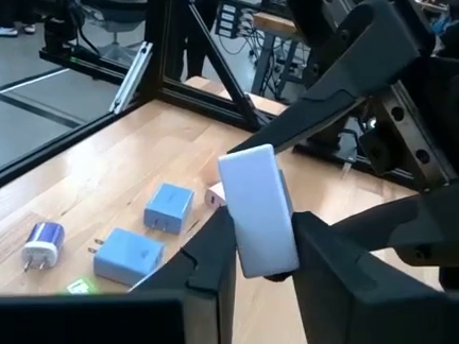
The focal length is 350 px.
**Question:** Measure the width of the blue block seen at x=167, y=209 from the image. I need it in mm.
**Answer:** 47 mm

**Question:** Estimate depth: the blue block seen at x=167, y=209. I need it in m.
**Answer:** 0.404 m

